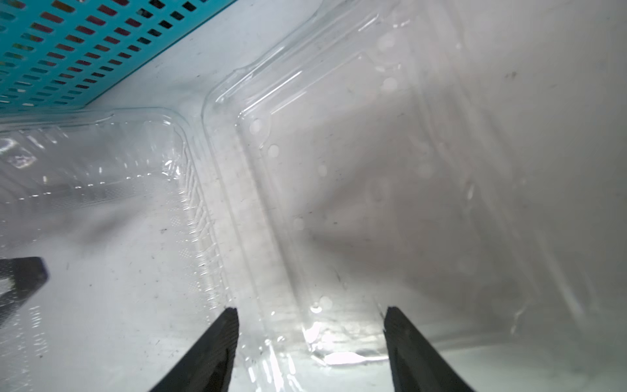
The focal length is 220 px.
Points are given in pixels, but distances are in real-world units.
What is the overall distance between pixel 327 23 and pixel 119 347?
0.286 meters

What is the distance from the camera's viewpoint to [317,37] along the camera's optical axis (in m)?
0.129

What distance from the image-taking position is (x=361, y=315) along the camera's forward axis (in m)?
0.120

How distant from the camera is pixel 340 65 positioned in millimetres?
124

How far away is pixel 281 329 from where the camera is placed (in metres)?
0.137

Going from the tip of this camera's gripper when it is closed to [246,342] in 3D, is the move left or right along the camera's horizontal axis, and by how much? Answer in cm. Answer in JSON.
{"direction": "left", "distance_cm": 4.4}

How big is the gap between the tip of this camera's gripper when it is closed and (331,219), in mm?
50

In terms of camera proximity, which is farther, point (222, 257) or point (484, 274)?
point (222, 257)

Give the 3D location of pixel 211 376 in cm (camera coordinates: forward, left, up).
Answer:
(7.4, 3.4, -5.8)

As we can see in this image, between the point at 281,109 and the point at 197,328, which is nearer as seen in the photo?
the point at 281,109

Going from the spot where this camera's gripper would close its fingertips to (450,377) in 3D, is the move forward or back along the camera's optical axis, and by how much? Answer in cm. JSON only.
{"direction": "back", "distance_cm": 3.5}

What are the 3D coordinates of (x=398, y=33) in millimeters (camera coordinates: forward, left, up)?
(114, -45, 77)

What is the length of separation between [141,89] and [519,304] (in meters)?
0.278

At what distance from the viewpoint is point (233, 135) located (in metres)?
0.149

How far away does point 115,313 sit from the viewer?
0.632 feet

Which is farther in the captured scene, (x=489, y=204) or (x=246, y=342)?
(x=246, y=342)

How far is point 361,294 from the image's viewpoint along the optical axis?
120 mm

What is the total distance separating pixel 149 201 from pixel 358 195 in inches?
6.58

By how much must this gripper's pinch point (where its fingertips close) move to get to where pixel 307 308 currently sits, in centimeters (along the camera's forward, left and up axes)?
(3.6, 0.3, -1.3)

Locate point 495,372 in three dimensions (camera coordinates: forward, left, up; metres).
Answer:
(0.099, -0.083, -0.075)

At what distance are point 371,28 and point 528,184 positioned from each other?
0.339ft

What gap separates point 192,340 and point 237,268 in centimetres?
6.8

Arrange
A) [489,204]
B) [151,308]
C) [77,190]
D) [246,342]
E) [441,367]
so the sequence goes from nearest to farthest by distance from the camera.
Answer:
[441,367], [489,204], [246,342], [151,308], [77,190]

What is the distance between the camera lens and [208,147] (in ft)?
0.515

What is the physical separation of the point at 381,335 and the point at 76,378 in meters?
0.298

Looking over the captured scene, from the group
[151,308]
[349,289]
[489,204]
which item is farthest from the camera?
[151,308]

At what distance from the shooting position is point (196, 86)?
161mm
